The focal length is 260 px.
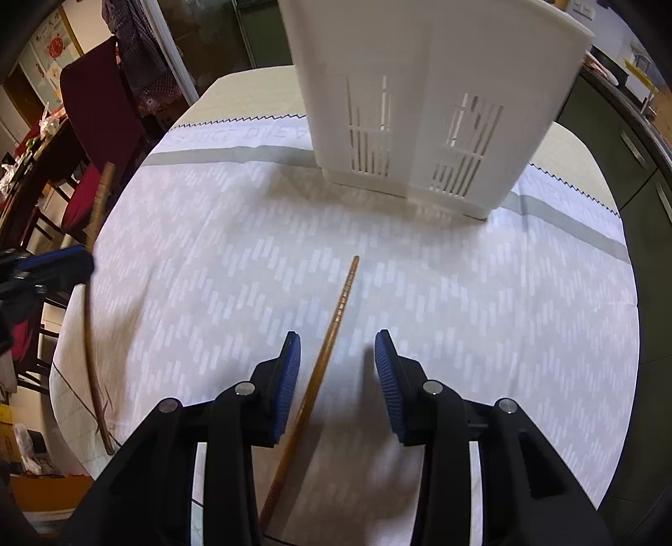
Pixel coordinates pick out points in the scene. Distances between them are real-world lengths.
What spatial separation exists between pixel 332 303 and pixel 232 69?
4.738 ft

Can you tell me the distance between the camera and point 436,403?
0.226 ft

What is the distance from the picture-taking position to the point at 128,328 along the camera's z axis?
0.161 meters

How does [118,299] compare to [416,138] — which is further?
[118,299]

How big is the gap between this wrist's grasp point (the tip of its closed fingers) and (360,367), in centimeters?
2.2

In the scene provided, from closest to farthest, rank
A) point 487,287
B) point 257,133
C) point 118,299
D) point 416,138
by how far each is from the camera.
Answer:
point 416,138 < point 487,287 < point 118,299 < point 257,133

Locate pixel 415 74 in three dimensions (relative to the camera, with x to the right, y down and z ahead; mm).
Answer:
(37, -91, 85)

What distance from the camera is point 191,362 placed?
0.484 feet

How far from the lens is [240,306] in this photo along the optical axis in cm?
15.9

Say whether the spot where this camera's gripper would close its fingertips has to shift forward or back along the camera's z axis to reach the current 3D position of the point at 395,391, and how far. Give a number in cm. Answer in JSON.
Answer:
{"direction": "back", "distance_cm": 4.5}

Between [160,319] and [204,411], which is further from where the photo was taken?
[160,319]

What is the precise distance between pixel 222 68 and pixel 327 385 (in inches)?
54.18

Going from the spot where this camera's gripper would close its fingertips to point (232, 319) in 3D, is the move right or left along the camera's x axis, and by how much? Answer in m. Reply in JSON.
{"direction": "left", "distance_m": 0.066}

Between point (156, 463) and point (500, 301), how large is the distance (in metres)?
0.189

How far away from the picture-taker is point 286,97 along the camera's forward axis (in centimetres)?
25.2

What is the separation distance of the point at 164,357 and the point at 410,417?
167 mm

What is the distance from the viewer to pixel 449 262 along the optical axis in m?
0.156

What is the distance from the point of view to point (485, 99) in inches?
3.23

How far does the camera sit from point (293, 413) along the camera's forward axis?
0.433ft

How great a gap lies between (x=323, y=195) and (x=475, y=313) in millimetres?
133

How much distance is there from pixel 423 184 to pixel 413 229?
3.2cm

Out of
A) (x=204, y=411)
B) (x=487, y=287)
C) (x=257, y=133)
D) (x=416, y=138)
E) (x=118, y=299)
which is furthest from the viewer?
(x=257, y=133)

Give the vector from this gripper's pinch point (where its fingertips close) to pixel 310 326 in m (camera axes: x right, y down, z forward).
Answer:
(-0.015, -0.008, 0.021)

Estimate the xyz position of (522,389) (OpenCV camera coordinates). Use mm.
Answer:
(120, 71, 120)

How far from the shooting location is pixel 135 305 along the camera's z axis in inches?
6.59

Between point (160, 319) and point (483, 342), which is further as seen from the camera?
point (160, 319)

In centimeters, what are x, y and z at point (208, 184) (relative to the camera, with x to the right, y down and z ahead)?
(-11.4, -8.5, 20.5)
